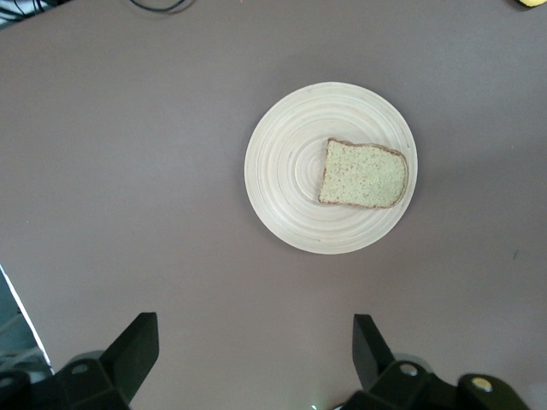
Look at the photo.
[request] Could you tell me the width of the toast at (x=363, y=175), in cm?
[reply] 14.6 centimetres
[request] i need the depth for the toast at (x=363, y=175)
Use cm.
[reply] 58.3 centimetres
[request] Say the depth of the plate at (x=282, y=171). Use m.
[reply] 0.618 metres
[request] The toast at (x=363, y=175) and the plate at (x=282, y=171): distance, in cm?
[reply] 14.7 centimetres
